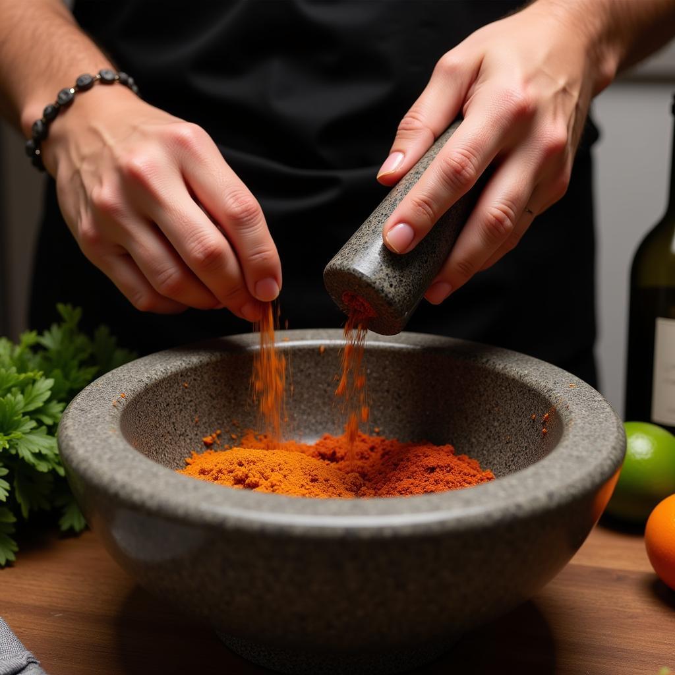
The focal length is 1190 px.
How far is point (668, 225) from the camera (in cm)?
75.1
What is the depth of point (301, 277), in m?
0.753
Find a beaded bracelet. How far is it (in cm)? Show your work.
Pixel: (64, 103)
Opposite edges: (26, 146), (120, 71)
Span in pixels = √((120 - 26)² + (146 - 71)²) = 120 px
Actual span ≈ 6.7 cm
Distance from the camera = focal length × actual span / span in pixels = 1190 × 6.7 / 120 = 66.4 cm
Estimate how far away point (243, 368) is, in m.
0.657
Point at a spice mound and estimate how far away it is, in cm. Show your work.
Pixel: (337, 467)
Opposite edges: (186, 465), (491, 472)
Span in pixels = √((491 - 186)² + (472 - 465)²) = 305 px
Actual span ≈ 15.3 cm
Distance from the camera = focal length × actual span / span in pixels = 1190 × 15.3 / 305 = 59.7 cm
